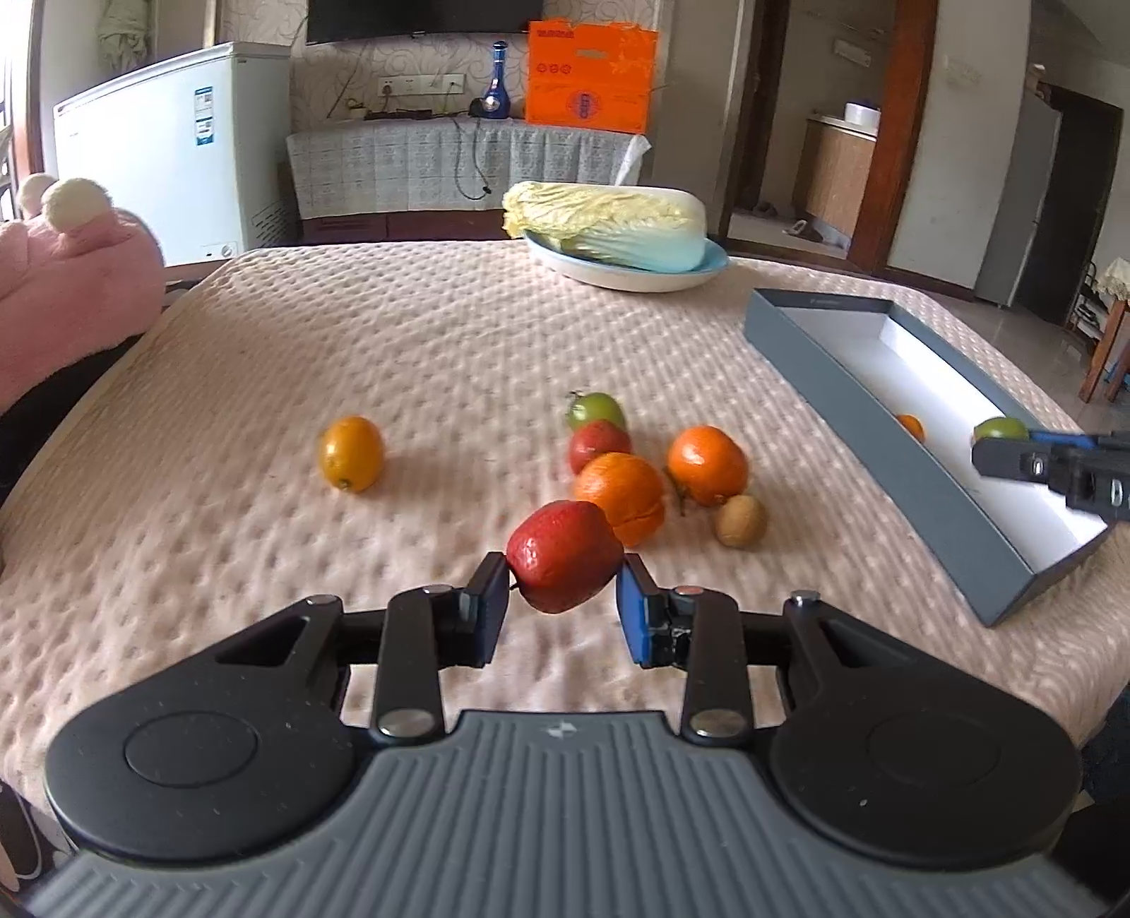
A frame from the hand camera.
Does `assert z(the orange at (621, 482)) <= z(the red fruit at (563, 556))` pass, with z the distance along the camera's optical axis?
=> No
If you index the photo as a matrix with rows counted from the top, does the red fruit at (563, 556) sit in a later row than the cabbage?
=> Yes
